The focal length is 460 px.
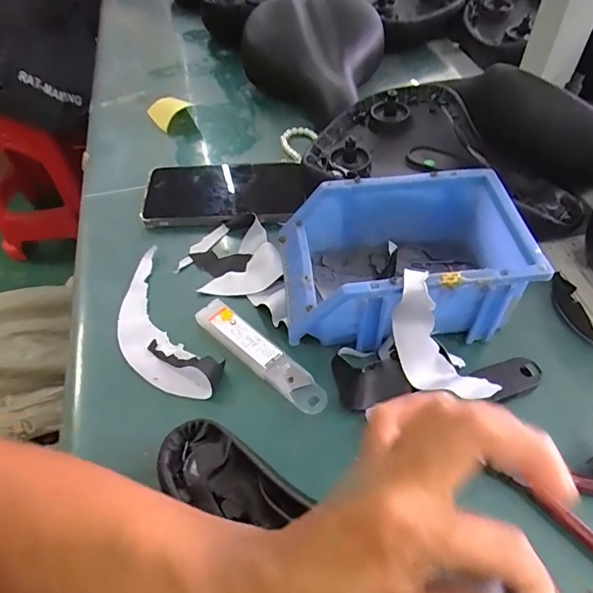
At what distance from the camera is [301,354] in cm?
36.7

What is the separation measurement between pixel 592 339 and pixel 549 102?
0.19 metres

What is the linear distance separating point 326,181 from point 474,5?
546 millimetres

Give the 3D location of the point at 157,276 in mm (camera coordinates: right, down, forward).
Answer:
(-127, -19, 423)

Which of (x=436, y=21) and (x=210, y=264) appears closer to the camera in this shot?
(x=210, y=264)

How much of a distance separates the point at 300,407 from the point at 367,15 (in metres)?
0.56

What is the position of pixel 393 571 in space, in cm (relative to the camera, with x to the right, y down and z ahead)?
(3.3, 9.2, 15.4)

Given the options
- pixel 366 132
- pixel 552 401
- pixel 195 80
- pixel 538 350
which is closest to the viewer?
pixel 552 401

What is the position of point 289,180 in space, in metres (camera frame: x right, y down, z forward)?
(-0.007, -0.117, 0.465)

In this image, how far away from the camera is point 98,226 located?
0.46 meters

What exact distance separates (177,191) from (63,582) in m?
0.36

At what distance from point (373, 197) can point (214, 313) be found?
6.39 inches

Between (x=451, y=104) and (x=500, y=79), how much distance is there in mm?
83

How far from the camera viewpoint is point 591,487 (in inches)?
11.20

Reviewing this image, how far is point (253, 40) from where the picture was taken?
659 mm

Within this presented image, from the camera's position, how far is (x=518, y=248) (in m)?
0.33

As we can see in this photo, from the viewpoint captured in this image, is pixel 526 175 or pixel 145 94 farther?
pixel 145 94

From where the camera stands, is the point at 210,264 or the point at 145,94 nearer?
the point at 210,264

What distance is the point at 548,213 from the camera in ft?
1.32

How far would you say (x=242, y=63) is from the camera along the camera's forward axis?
688 millimetres

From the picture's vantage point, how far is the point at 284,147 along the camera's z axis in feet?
1.80

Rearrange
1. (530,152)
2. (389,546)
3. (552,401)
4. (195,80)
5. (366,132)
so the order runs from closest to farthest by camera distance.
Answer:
(389,546) → (552,401) → (530,152) → (366,132) → (195,80)

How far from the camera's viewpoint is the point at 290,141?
1.847ft
